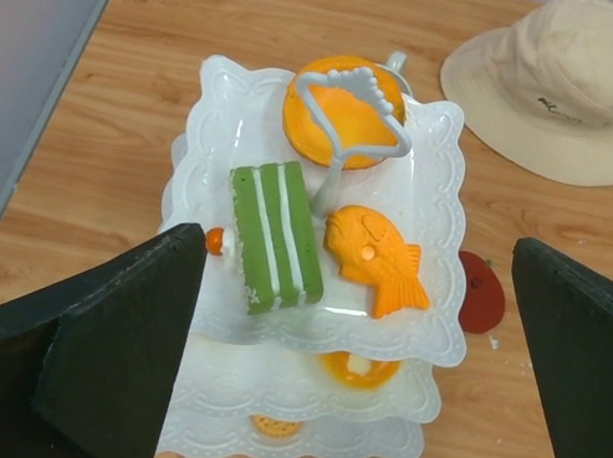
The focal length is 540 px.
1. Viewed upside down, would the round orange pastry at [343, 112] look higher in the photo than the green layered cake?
no
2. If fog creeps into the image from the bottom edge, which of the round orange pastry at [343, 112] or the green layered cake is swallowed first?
the green layered cake
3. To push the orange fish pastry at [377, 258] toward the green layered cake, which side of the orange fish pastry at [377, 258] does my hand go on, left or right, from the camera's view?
right
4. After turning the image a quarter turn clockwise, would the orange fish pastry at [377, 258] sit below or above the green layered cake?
below
